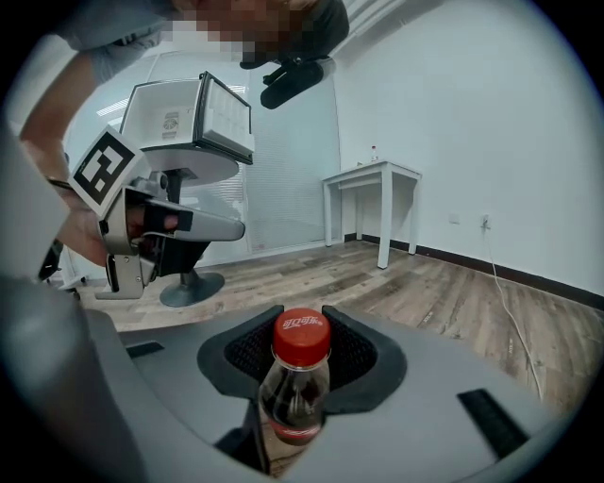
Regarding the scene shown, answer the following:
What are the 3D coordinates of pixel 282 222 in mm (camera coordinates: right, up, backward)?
(-198, 137, -1391)

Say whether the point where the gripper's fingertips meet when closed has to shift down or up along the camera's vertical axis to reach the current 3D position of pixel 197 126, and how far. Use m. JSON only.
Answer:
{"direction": "up", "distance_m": 0.533}

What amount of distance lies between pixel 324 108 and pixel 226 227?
1.95 m

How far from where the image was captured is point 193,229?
11.7 cm

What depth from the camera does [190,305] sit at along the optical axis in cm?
58.8

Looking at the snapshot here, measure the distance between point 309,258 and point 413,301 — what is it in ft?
2.83

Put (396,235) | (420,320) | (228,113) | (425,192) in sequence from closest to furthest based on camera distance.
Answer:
1. (420,320)
2. (228,113)
3. (425,192)
4. (396,235)

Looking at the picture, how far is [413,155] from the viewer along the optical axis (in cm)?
99.3

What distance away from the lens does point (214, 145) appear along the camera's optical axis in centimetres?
54.7

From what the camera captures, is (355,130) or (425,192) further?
(355,130)

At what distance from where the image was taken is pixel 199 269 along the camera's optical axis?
105.2 centimetres

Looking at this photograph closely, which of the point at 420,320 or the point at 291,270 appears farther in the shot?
the point at 291,270

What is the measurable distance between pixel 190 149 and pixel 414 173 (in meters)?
1.46

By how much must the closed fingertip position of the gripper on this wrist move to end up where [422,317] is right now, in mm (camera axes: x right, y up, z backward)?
(506, -288, -338)

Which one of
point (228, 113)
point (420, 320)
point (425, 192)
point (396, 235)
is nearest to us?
point (420, 320)

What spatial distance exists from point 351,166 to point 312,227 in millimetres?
872

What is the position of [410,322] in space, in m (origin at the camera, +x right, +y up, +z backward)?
(0.428, -0.345, -0.440)

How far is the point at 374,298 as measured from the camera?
62.8 cm

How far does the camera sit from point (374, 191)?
4.906ft

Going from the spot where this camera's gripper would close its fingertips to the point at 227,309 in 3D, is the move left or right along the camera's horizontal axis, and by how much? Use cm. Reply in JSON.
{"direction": "left", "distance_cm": 34.8}

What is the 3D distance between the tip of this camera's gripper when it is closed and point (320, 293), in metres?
0.67

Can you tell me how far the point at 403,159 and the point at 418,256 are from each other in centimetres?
90.9

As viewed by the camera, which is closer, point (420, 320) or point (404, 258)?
point (420, 320)

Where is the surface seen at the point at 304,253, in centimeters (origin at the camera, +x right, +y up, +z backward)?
(1.6, -17.1, -139.8)

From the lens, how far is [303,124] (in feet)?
4.23

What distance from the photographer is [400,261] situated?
1013 mm

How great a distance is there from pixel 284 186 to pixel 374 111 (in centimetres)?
132.8
